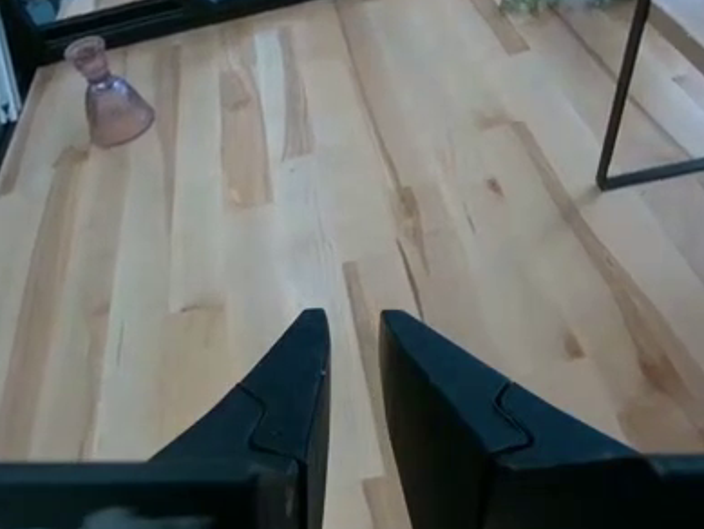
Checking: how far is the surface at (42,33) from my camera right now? 69.0 centimeters.
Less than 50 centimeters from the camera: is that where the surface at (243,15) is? No.
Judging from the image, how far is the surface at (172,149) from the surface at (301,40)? 20.0 centimeters.
